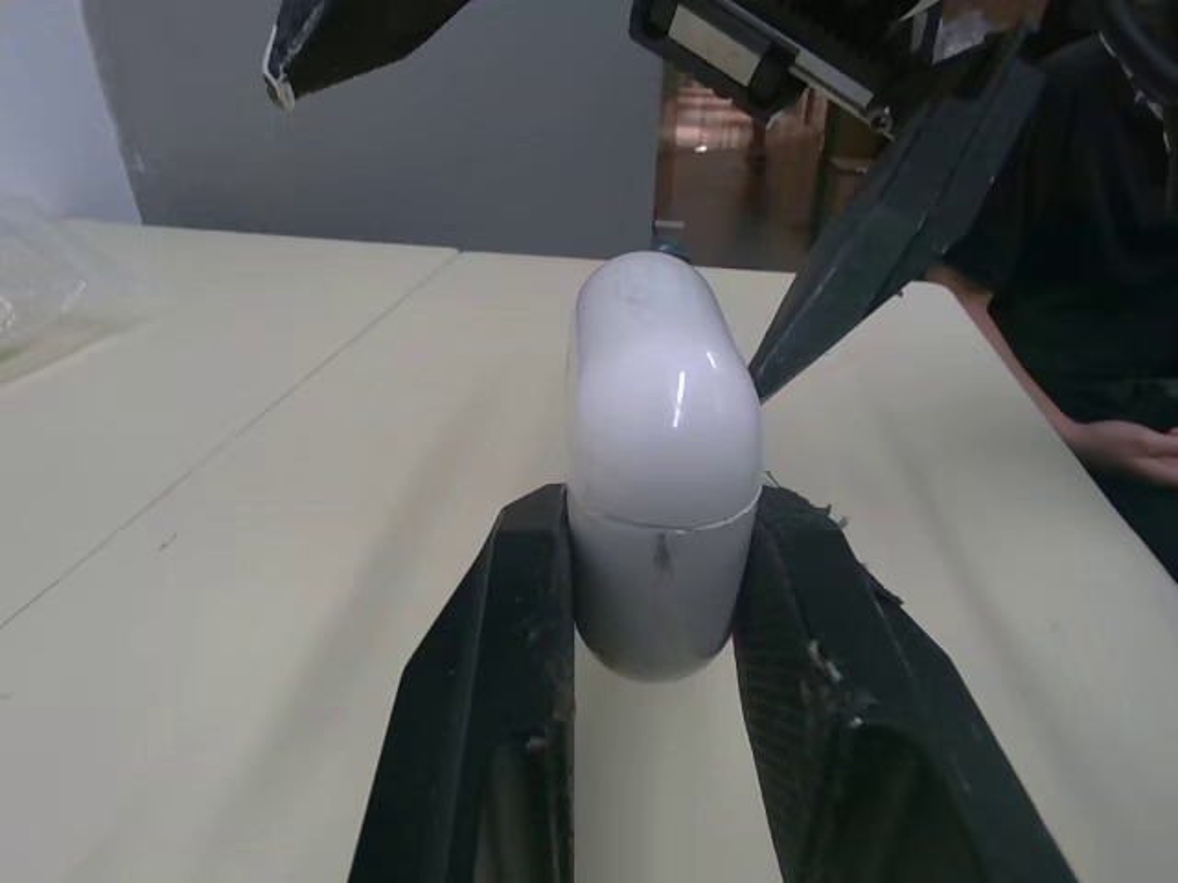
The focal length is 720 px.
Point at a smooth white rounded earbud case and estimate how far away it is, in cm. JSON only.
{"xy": [663, 422], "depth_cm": 7.0}
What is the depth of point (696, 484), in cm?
7.0
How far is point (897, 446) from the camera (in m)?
0.346
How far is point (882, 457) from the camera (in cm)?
33.7
